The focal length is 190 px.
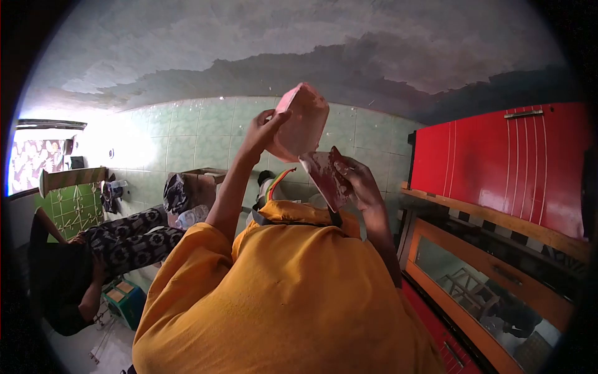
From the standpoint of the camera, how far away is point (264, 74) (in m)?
0.882

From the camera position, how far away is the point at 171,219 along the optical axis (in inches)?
31.71

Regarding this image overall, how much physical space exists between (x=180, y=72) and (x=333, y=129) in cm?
107.0

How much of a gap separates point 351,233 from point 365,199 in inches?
4.97

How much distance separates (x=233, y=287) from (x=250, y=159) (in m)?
0.246

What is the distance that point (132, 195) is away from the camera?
1.263m

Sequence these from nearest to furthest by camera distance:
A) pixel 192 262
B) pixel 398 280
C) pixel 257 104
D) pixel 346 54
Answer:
pixel 192 262
pixel 398 280
pixel 346 54
pixel 257 104

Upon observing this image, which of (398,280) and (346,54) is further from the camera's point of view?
(346,54)

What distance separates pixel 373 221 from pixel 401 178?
1.116 m

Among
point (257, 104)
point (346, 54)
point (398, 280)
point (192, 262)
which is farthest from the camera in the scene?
point (257, 104)

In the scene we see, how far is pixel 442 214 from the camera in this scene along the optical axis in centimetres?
123.0

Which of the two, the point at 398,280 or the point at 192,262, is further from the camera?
the point at 398,280

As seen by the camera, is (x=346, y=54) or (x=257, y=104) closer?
(x=346, y=54)

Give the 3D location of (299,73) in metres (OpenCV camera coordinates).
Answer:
(-0.018, -0.631, 0.859)

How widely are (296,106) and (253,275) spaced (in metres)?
0.433

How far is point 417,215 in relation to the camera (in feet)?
3.984

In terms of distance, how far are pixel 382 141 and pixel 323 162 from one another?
1.081 metres

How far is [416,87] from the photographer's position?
763 millimetres

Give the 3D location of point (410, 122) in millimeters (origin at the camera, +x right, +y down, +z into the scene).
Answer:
(844, -564, 1264)

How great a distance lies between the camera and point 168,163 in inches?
49.54

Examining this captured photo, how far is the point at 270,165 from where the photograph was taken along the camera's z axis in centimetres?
129.5

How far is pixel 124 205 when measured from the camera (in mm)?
1285

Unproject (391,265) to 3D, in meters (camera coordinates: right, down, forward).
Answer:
(0.201, 0.162, 0.382)
